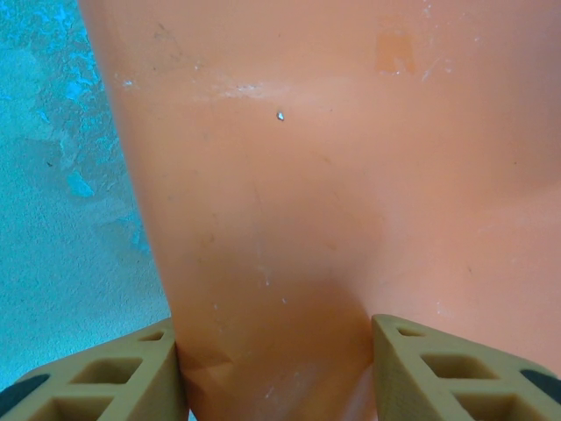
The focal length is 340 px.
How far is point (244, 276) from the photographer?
2.98 inches

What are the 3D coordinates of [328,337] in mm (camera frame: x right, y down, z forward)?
(12, 31, 83)

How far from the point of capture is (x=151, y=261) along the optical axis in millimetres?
140

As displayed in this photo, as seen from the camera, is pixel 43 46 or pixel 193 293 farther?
pixel 43 46

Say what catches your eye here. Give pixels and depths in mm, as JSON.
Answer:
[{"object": "paper", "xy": [334, 175], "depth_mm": 86}]

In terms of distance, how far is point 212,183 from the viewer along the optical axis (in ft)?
0.241

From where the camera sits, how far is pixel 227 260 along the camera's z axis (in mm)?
74

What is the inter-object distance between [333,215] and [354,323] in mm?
28

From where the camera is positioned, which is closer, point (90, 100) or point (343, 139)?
point (343, 139)

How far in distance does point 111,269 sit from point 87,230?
1.8 cm

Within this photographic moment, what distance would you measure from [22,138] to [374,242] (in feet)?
0.444

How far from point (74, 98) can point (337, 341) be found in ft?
0.439

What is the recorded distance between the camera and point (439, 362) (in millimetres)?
71

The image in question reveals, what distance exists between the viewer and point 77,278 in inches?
5.20

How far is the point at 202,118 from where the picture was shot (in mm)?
72

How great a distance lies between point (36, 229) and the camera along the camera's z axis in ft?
0.425

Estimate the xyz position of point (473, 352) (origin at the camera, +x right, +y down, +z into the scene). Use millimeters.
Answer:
(41, 30, 70)

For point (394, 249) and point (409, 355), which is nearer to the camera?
point (409, 355)
